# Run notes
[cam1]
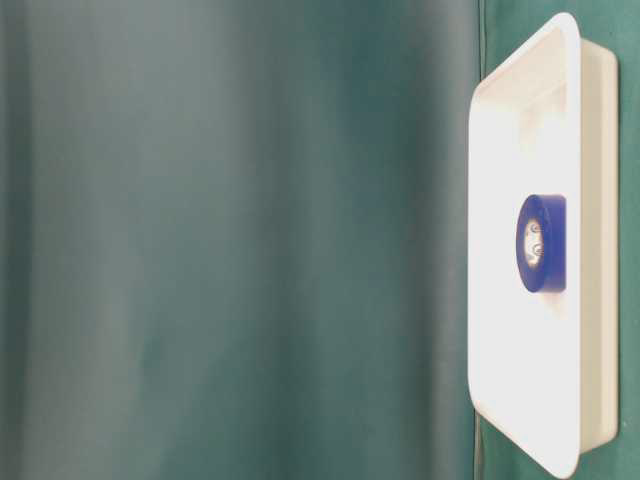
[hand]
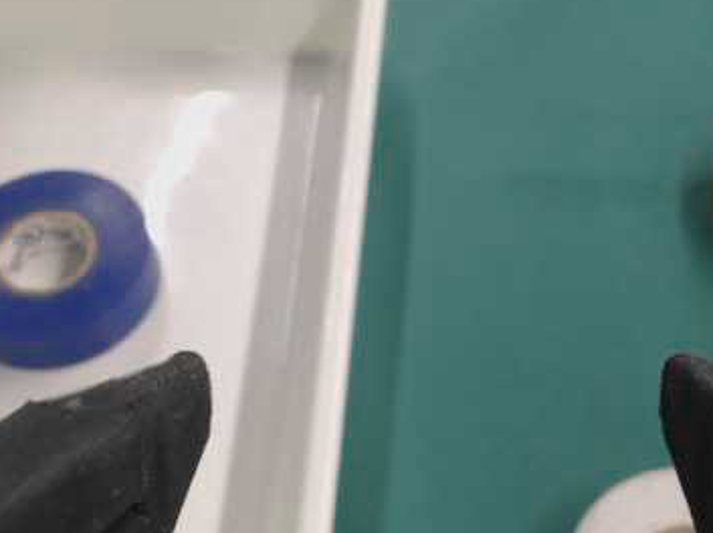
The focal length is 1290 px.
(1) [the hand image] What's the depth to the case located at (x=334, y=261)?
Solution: 0.434 meters.
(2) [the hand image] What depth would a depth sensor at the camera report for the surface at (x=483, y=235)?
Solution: 0.486 meters.
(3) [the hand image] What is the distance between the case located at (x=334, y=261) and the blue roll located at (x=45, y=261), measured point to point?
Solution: 0.115 meters.
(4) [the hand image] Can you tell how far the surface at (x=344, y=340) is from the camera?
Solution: 0.416 meters.
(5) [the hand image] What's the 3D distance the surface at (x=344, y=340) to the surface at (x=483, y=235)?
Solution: 0.094 meters.
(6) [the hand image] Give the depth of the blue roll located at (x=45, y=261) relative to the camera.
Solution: 0.477 meters.
